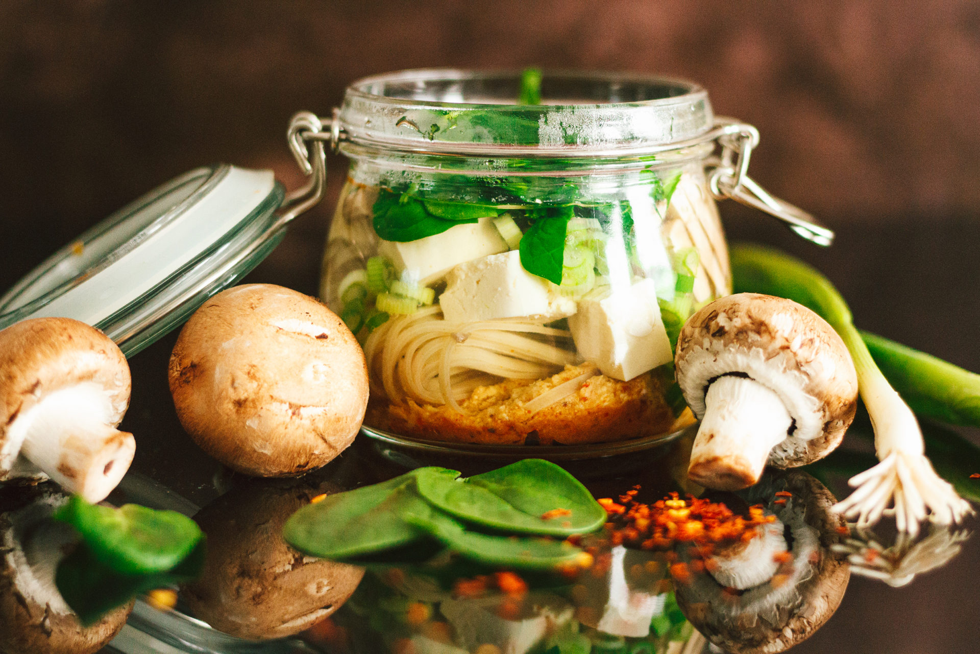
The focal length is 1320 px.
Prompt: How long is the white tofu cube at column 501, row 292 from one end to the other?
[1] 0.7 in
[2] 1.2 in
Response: [2]

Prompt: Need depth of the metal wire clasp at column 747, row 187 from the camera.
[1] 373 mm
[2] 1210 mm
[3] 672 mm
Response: [1]

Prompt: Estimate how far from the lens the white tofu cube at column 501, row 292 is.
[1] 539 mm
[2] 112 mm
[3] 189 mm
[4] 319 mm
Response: [4]

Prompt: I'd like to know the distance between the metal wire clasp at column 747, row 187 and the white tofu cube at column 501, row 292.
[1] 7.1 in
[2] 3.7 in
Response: [2]

